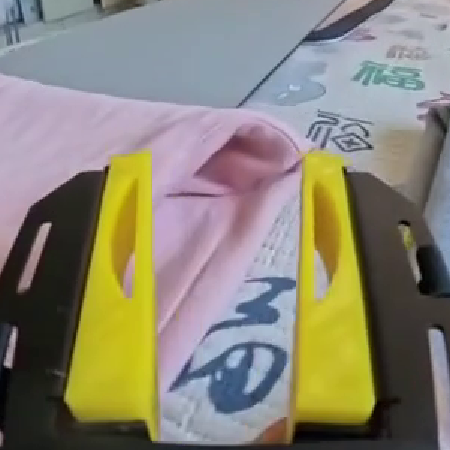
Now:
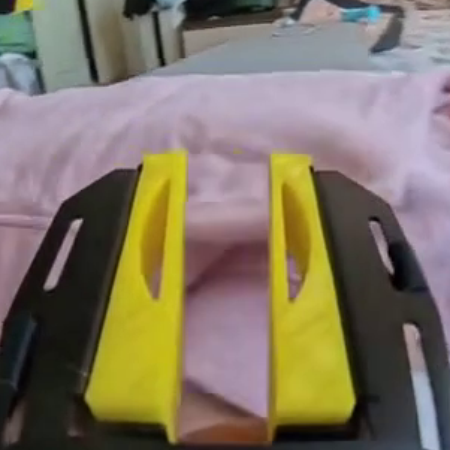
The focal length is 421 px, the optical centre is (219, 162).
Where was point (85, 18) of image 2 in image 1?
out of view
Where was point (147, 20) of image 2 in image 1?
out of view
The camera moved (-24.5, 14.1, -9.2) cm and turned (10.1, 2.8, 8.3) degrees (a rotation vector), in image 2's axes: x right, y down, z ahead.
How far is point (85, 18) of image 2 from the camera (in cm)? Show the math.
In image 1: out of view, so can't triangulate
Estimated depth ≈ 312.9 cm
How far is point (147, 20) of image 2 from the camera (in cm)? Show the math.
In image 1: out of view, so can't triangulate
Estimated depth ≈ 271.9 cm
